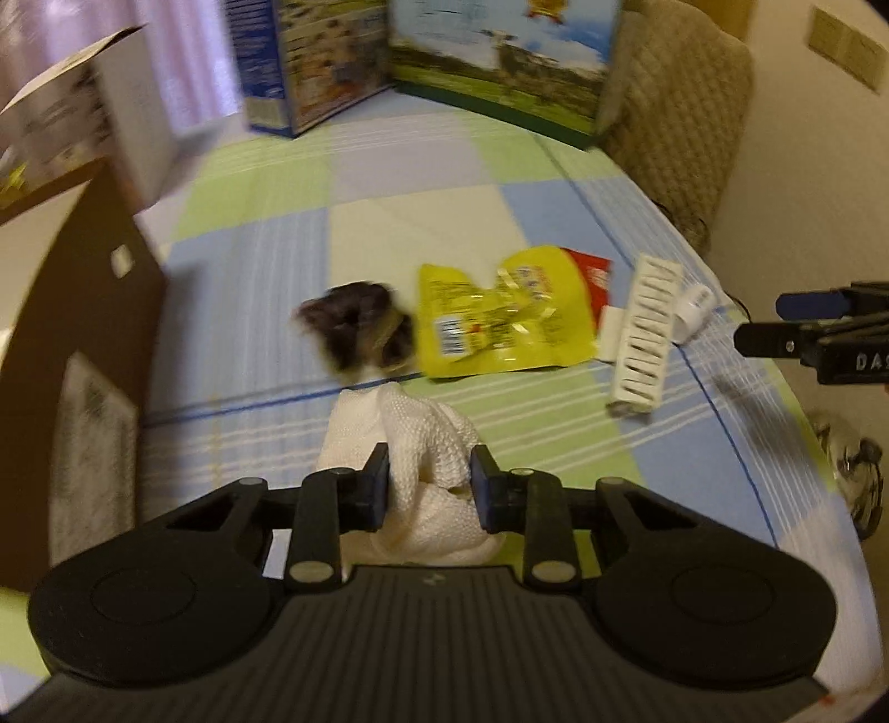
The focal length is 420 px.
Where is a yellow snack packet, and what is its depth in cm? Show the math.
Location: (535, 320)
Endpoints: (417, 319), (591, 302)
Span in the image = √((591 − 417)² + (319 − 302)²) = 175 px
Real span ≈ 10.8 cm
Distance from the camera = focal length × real span / span in the image = 420 × 10.8 / 175 = 25.9 cm
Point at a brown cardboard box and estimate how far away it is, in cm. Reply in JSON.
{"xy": [81, 280], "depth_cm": 15.4}
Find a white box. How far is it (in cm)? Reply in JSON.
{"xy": [121, 104], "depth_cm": 24.9}
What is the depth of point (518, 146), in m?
0.39
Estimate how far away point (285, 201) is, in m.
0.33
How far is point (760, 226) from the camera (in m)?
0.60
